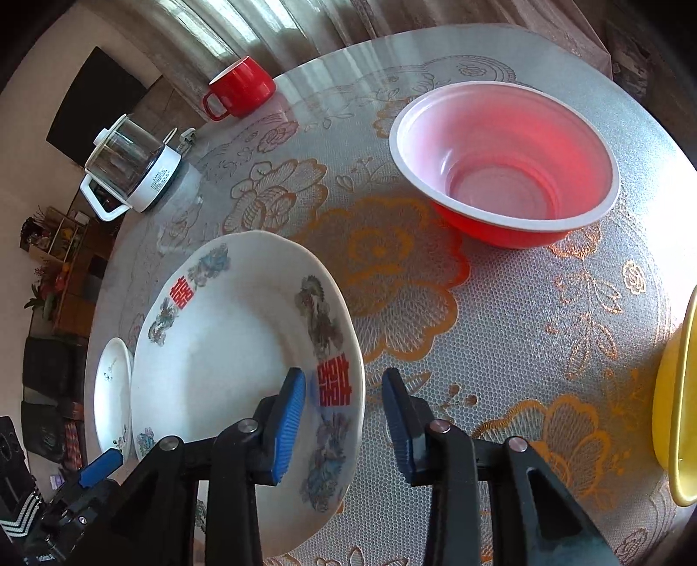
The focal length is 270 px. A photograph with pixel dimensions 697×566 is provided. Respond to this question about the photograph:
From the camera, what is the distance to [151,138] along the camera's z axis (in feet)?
1.008

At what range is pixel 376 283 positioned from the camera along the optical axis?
6.09 inches

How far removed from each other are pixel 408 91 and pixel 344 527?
36.8 cm

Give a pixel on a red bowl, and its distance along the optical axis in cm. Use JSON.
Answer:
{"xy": [504, 161], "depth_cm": 13.4}

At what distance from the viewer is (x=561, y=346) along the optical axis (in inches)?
4.00

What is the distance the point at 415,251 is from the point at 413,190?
0.161 ft

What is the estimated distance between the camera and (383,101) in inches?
8.47

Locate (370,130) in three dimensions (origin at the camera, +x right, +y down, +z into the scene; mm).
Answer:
(24, -156, 204)

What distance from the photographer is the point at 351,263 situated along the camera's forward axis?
0.166 m

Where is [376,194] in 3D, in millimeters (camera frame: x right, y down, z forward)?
(23, -77, 176)

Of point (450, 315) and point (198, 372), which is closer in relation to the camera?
point (450, 315)

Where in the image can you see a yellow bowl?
[678, 405]

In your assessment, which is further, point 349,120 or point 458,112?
point 349,120

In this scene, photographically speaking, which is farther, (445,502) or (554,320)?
(554,320)

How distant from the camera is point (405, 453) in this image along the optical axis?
2.73 inches

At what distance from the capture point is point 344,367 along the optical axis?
0.105 metres

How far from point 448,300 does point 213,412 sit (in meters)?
0.164

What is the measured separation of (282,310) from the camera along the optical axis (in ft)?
0.495

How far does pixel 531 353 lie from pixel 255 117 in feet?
1.423
